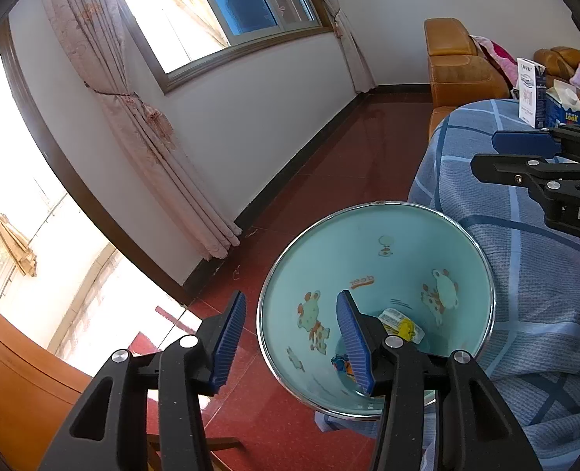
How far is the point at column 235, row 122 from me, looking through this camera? 1.15 metres
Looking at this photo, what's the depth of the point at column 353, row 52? 1.79 metres
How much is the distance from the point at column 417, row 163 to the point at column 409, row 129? 0.52 metres
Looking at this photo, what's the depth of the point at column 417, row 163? 1.26 metres
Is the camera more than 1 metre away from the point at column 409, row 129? Yes
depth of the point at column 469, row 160 0.23 metres
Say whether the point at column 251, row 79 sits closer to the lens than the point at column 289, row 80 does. Yes
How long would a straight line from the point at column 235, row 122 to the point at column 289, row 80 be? 0.59 metres
